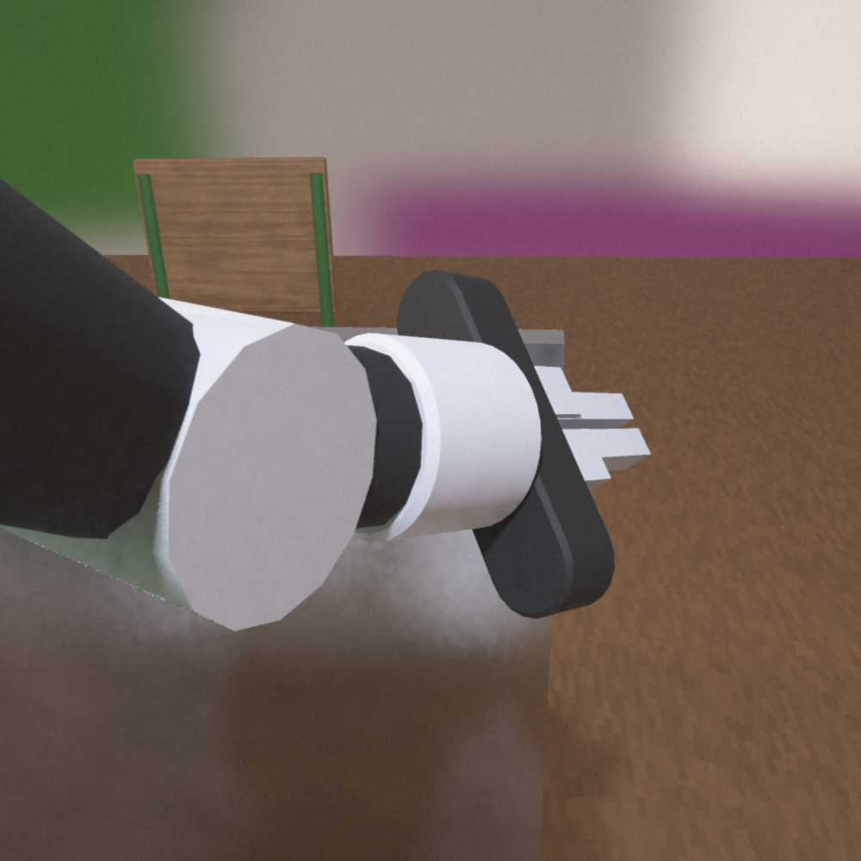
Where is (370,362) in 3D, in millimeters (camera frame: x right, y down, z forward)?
(-19, -22, 268)

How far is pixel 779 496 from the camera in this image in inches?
84.80

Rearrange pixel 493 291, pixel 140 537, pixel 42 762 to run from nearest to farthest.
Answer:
1. pixel 140 537
2. pixel 493 291
3. pixel 42 762

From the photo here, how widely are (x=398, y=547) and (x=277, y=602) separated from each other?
0.233m

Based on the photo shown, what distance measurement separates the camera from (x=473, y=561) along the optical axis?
45.8 centimetres

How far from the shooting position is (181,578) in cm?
19.4

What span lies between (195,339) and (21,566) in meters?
0.356

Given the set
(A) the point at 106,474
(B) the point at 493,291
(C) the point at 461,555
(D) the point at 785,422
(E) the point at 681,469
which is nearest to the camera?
(A) the point at 106,474

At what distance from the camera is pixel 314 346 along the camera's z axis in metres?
0.218

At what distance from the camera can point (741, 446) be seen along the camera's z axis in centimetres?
240.7

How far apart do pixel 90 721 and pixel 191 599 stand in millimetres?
406

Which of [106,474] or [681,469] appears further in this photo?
[681,469]

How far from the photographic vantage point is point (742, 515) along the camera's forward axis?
2.077 meters

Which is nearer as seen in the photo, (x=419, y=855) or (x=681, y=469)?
(x=419, y=855)

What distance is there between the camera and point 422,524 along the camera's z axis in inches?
11.03

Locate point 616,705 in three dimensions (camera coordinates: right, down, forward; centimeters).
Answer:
(33.2, 49.0, 151.2)

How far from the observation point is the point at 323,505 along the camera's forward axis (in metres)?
0.236

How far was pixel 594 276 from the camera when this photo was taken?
4.016 m

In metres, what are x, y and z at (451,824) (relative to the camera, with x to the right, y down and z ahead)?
(0.014, 0.254, 0.547)

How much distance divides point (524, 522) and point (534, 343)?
118 millimetres

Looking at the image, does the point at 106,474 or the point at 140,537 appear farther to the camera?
the point at 140,537

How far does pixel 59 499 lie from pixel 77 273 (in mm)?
46

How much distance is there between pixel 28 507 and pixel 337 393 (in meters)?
0.087
